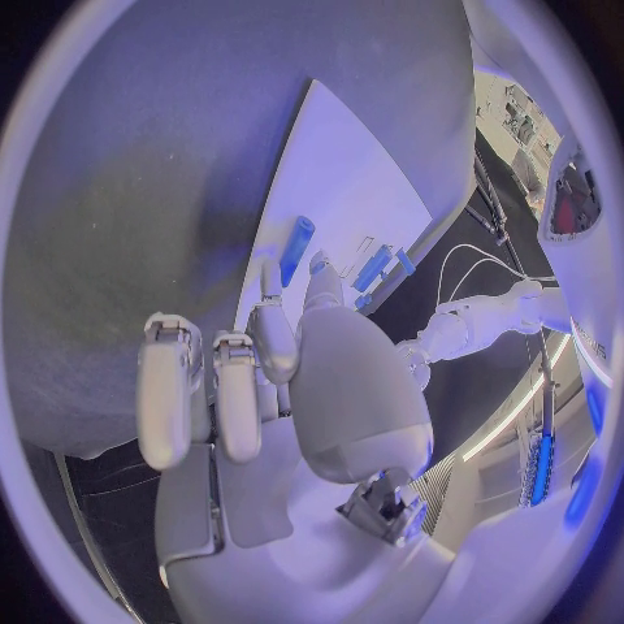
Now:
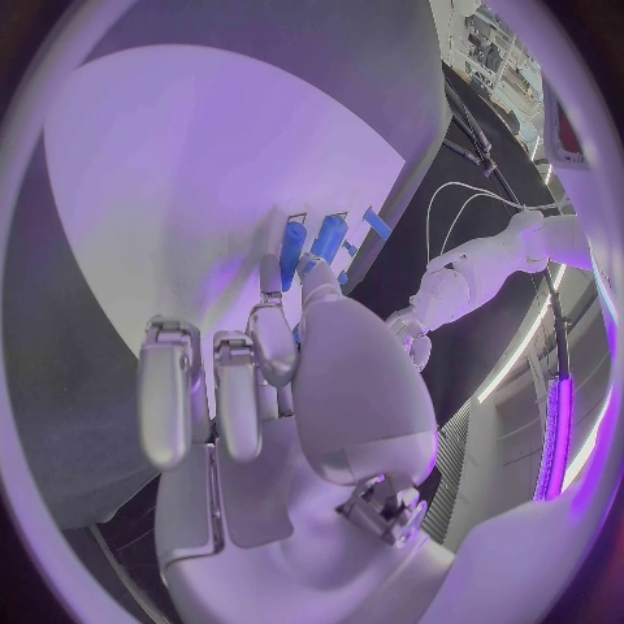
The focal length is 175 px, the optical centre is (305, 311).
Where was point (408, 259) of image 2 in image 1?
[419, 303]
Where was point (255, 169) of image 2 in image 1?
[360, 202]
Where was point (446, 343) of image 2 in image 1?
[442, 390]
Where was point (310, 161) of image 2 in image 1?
[382, 207]
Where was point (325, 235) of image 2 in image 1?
[379, 256]
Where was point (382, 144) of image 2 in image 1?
[420, 205]
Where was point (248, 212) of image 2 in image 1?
[347, 224]
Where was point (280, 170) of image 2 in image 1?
[369, 207]
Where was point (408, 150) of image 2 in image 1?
[436, 209]
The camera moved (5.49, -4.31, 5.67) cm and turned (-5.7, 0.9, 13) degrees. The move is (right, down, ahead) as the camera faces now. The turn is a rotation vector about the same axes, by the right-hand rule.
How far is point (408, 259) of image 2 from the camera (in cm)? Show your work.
Same point in image 1: (419, 303)
Lens distortion: too large to triangulate
Depth ≈ 67.9 cm
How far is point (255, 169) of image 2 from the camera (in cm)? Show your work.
Same point in image 1: (360, 202)
Lens distortion: too large to triangulate
Depth ≈ 8.1 cm
